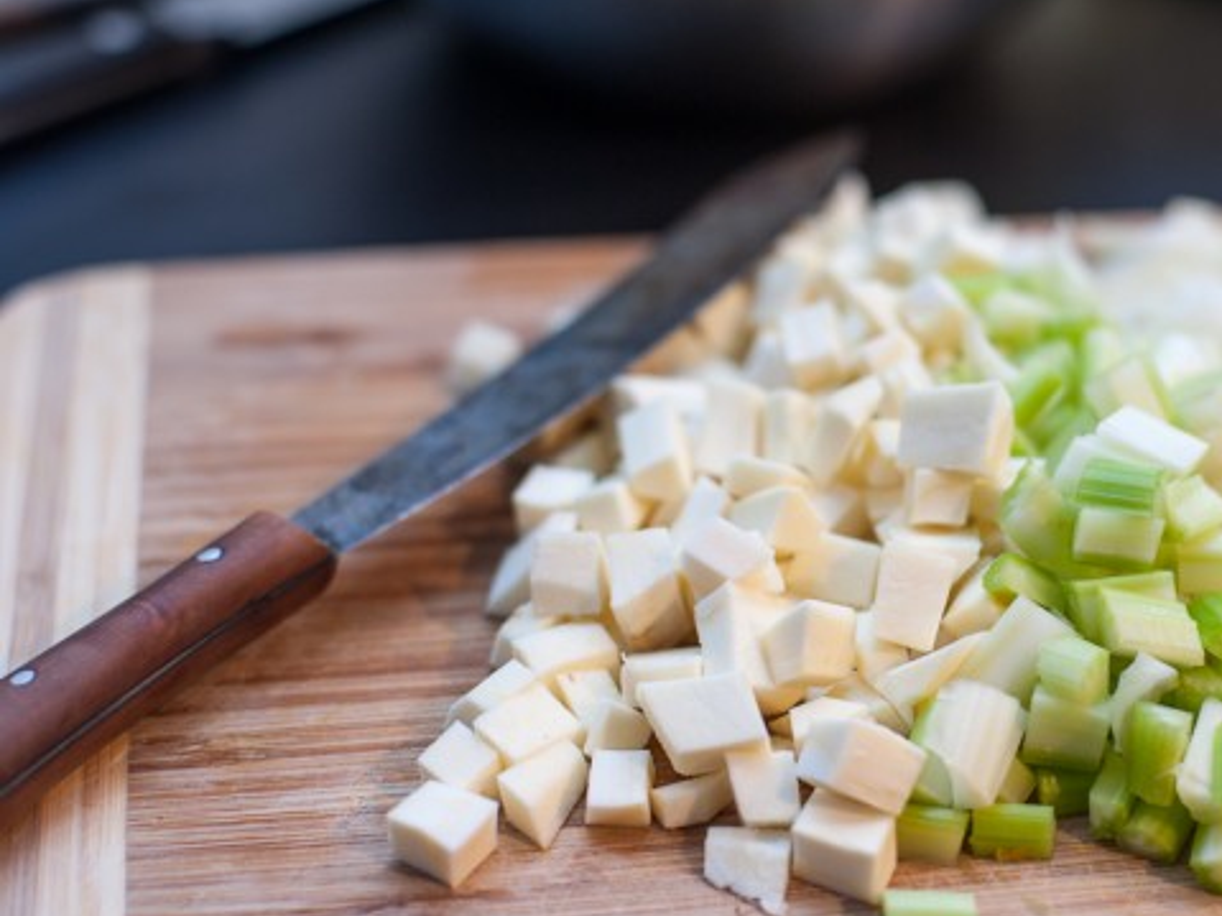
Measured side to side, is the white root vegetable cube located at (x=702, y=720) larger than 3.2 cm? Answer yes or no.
No

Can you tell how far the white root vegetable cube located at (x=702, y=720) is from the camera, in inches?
12.9 in

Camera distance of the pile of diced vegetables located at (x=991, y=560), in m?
0.352 m

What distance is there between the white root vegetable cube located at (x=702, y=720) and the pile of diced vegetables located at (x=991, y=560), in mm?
50 mm

